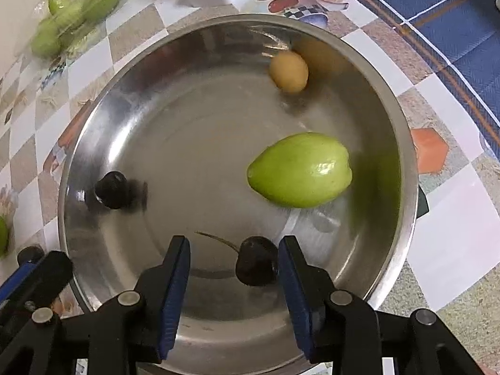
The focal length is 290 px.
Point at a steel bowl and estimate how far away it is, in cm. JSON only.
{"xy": [184, 119], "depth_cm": 20.7}
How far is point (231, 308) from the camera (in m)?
0.156
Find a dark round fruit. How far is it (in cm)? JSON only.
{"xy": [113, 189], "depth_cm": 19.1}
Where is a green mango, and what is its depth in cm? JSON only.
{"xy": [305, 170], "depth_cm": 13.2}
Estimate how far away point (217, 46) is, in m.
0.197
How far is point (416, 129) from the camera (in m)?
0.146
